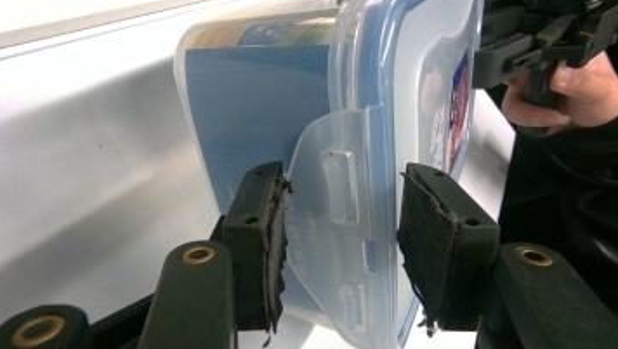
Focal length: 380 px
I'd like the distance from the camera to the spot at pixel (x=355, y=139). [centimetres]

I'd say 8.9cm.

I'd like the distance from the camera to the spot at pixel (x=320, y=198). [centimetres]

I'd say 10.1cm.

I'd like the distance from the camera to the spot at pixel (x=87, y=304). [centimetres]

I'd say 12.6cm.

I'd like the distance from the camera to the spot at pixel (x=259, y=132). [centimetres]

I'd say 11.1cm.

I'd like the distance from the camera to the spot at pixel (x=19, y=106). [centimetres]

I'd say 14.1cm.

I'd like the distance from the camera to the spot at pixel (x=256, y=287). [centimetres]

I'd say 7.6cm.

